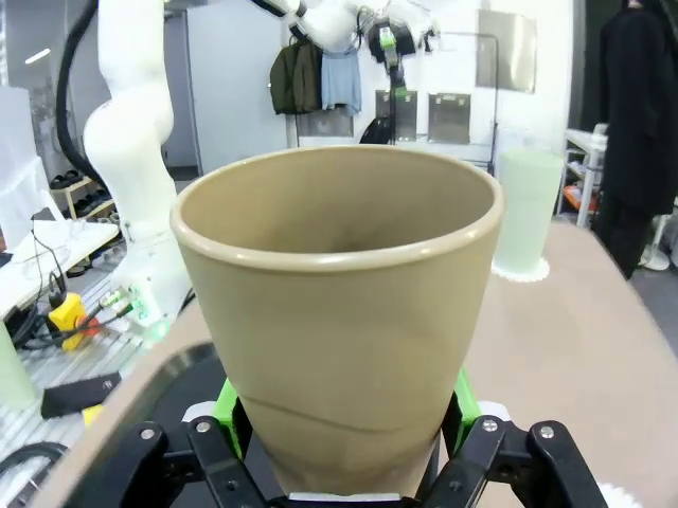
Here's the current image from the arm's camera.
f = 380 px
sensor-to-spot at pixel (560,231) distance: 24 inches
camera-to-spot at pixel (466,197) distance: 4 inches
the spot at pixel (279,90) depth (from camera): 136 inches
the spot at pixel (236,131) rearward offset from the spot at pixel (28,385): 136 inches
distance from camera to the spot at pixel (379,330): 3 inches
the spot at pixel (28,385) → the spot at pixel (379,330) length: 27 inches
